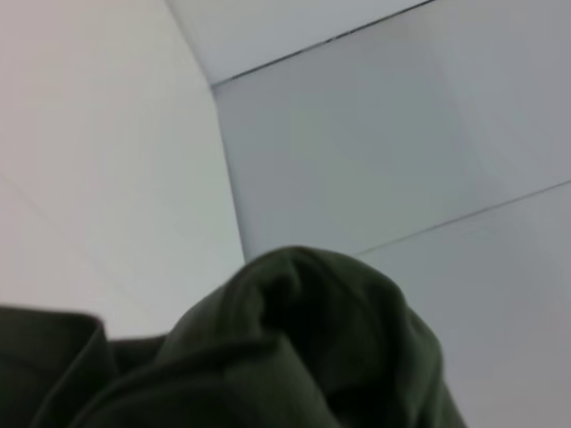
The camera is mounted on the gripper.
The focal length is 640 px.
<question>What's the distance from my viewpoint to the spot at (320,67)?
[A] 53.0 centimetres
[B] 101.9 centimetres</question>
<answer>B</answer>
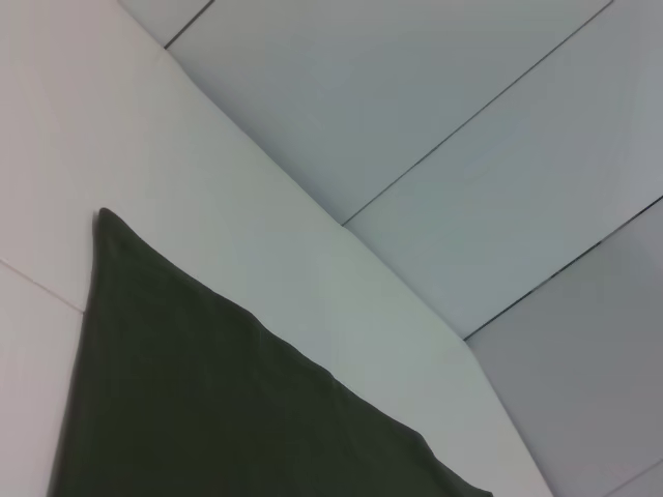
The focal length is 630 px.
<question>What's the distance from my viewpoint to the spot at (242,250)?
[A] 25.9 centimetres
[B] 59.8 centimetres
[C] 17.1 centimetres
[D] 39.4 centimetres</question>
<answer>B</answer>
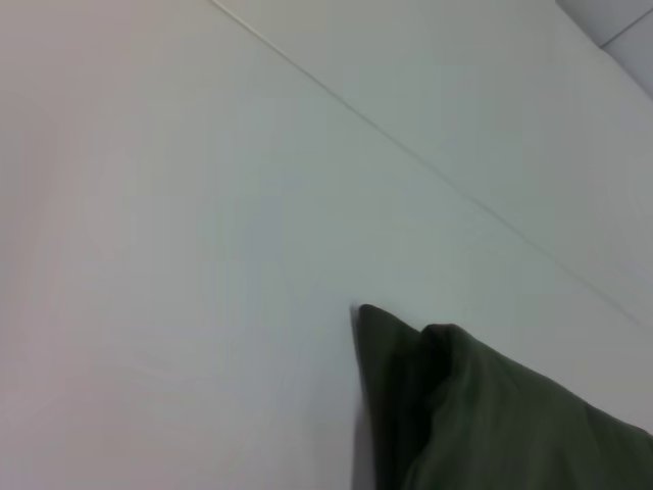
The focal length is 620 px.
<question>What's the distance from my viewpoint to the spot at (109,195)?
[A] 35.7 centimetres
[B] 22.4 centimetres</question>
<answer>B</answer>
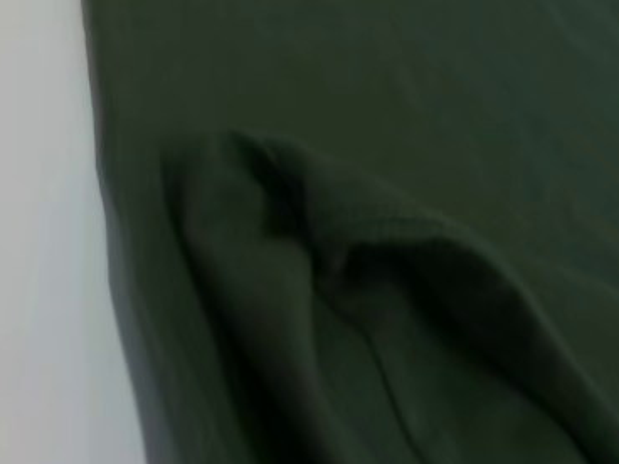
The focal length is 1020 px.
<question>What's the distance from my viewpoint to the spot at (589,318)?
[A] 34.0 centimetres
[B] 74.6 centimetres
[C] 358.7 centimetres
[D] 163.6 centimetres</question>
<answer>A</answer>
